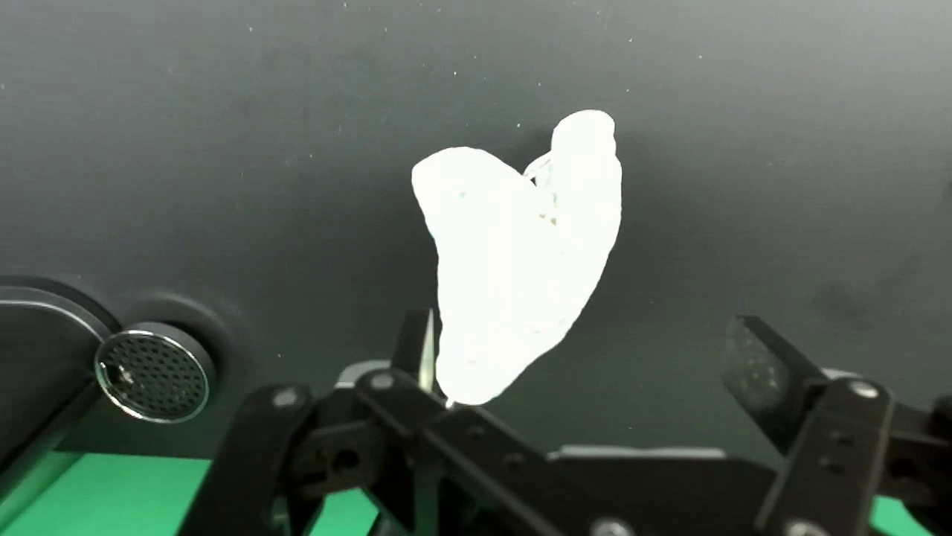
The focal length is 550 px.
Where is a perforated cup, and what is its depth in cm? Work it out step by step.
Pixel: (155, 375)
Endpoints: (95, 357), (212, 386)
Span in pixels = √((212 - 95)² + (386 - 357)²) = 121 px
True span ≈ 9.3 cm
Depth = focal length · true span / span in pixels = 550 · 9.3 / 121 = 42.3 cm
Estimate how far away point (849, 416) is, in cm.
10.1
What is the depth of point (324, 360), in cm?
47.9
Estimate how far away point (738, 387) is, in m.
0.15
